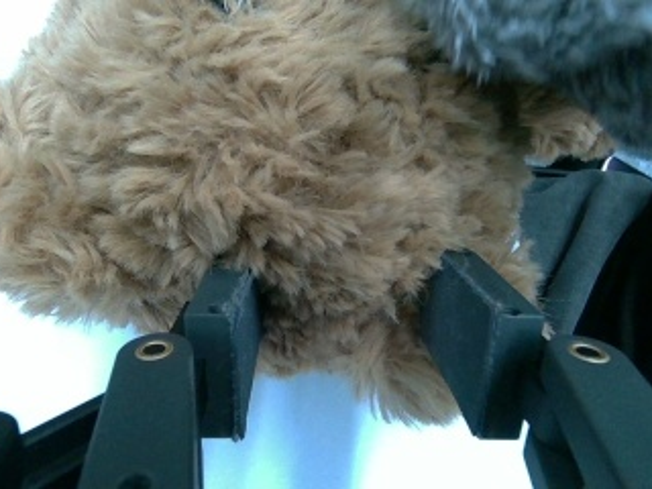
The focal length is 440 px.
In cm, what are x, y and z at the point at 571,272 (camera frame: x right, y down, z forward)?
(16.9, 1.9, 31.2)

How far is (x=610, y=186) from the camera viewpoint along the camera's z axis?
1.129 ft

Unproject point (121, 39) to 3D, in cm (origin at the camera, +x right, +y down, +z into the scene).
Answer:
(-4.3, -4.3, 9.0)

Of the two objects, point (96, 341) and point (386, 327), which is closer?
point (386, 327)

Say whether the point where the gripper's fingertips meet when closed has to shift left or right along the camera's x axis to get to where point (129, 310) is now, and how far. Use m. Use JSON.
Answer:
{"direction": "left", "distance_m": 0.045}

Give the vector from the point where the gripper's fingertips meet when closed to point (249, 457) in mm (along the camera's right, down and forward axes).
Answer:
(-33, 73, 51)

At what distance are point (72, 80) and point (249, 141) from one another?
4.2 centimetres

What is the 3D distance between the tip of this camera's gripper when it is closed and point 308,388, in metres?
0.08

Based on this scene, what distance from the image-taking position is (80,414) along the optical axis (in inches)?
2.39

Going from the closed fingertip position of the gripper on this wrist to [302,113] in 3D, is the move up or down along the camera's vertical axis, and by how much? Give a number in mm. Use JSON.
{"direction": "up", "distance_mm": 33}

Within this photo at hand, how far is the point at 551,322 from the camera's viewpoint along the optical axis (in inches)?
11.57

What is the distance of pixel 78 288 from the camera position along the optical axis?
86 millimetres

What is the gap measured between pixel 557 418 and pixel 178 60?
91 millimetres

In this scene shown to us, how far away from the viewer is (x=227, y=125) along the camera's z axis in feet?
0.27

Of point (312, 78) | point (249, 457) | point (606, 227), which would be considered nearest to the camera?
point (312, 78)

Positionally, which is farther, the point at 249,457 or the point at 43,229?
the point at 249,457

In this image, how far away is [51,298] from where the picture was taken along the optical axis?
0.292ft

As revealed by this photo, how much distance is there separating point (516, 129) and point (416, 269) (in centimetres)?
3.7

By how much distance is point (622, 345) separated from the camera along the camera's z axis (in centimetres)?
26.2

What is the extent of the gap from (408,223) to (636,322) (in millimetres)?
246

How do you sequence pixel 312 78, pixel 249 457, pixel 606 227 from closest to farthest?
pixel 312 78 → pixel 249 457 → pixel 606 227

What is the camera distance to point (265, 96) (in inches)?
3.34

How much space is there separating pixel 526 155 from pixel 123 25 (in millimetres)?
90

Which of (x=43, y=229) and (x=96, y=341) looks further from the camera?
(x=96, y=341)

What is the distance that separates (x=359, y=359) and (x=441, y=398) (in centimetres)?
2.0

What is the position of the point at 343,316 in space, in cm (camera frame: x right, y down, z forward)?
(0.3, 1.5, 9.3)

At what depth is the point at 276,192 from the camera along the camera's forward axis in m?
0.08
